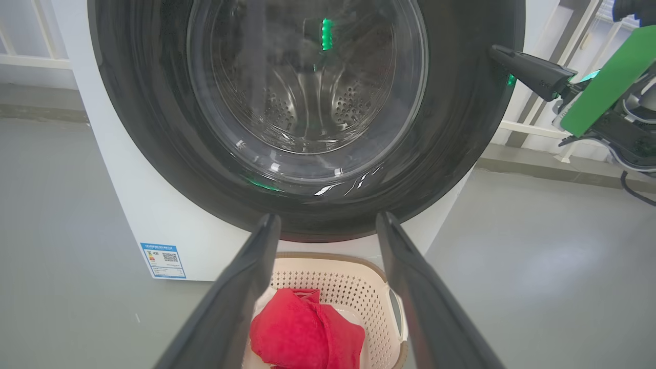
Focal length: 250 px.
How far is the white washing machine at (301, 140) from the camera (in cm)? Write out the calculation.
Actual size ≈ 57.5 cm
Opposite edges: (97, 140), (489, 140)
Apparent size = 489 − 97 = 392 px
Distance from the camera = focal length × actual size ÷ apparent size = 250 × 57.5 ÷ 392 = 36.7 cm
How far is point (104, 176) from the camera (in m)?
0.844
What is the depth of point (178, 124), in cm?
33.4
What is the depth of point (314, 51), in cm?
35.0
